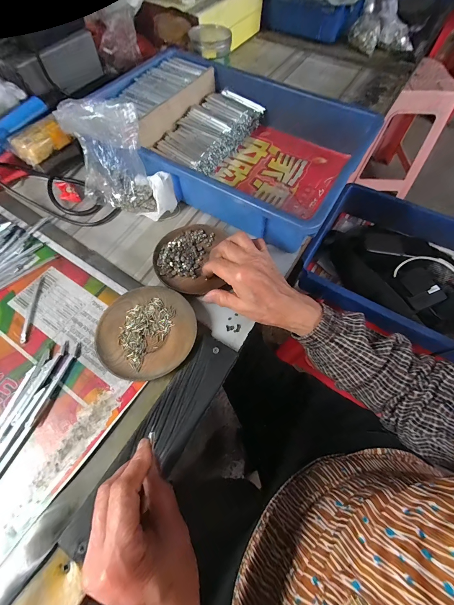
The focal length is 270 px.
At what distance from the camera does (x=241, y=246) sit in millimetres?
324

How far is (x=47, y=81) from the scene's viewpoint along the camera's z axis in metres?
0.459

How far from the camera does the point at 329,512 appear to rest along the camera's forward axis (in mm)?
268

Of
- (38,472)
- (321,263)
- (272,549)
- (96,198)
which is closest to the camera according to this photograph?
(38,472)

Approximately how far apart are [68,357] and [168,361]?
120mm

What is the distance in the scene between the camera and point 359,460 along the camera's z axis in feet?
1.175

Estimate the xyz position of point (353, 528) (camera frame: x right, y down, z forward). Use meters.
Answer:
(0.108, 0.193, 0.227)

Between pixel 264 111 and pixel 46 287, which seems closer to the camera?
pixel 46 287

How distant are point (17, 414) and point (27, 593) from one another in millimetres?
147

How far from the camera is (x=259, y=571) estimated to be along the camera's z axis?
29.6cm

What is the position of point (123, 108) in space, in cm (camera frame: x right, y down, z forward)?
(-12.7, -23.9, 32.6)

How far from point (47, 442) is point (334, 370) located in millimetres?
323

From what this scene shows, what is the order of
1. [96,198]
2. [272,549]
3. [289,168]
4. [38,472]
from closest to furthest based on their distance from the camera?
1. [38,472]
2. [272,549]
3. [96,198]
4. [289,168]

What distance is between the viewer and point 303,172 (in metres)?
0.473

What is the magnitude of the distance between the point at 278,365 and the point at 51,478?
412 mm

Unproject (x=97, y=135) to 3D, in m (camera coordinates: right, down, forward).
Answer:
(-0.176, -0.227, 0.360)

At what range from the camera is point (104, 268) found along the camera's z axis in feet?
1.225

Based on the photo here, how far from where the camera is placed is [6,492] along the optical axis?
25.2 centimetres

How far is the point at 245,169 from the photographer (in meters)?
0.475

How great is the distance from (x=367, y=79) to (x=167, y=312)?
0.733 meters

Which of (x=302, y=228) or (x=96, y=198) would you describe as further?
(x=96, y=198)

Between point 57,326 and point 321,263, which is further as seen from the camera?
point 321,263

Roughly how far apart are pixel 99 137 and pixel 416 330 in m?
0.568
